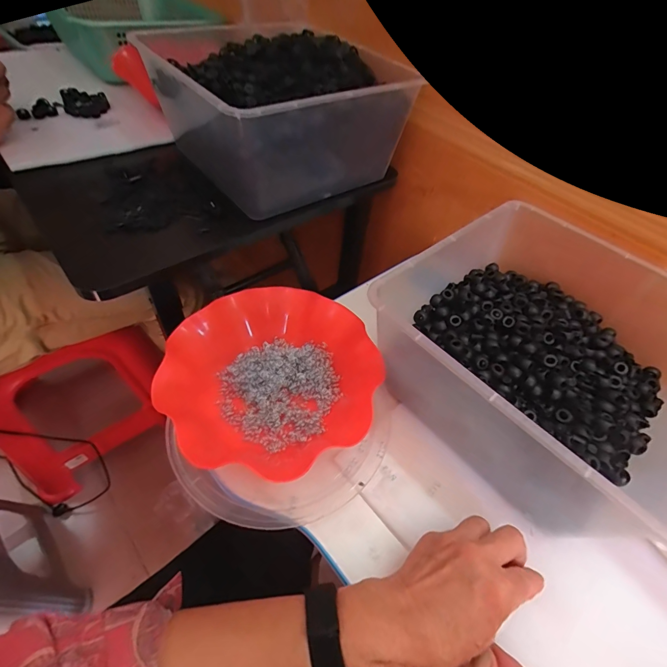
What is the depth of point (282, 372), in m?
0.374
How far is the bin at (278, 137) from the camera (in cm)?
52.5
